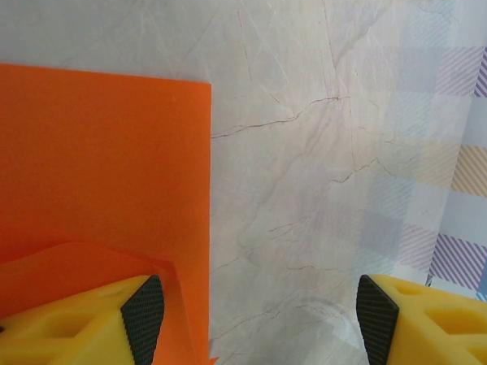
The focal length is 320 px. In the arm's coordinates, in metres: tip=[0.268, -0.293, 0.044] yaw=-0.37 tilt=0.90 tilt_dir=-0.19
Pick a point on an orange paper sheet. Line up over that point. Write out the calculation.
Orange paper sheet: pixel (106, 153)
Where the gripper would land: (199, 260)
Offset right in the picture ≈ -0.025 m
Offset up in the picture ≈ 0.043 m
Picture right, in the arm's axes = (cos(yaw), sin(yaw)) = (cos(-0.37), sin(-0.37)) = (0.932, -0.362)
Picture up, in the arm's axes = (-sin(yaw), cos(yaw)) = (0.362, 0.932)
Move = offset right × picture right + offset up × picture up = -0.025 × (0.932, -0.362) + 0.043 × (0.362, 0.932) = (-0.008, 0.049) m
Target = tip + move = (0.268, -0.293) + (-0.008, 0.049) = (0.260, -0.244) m
Distance to move = √((-0.008)² + 0.049²) = 0.050 m
Lined up before the move (within 0.02 m)? 0.050 ≥ 0.02, so no
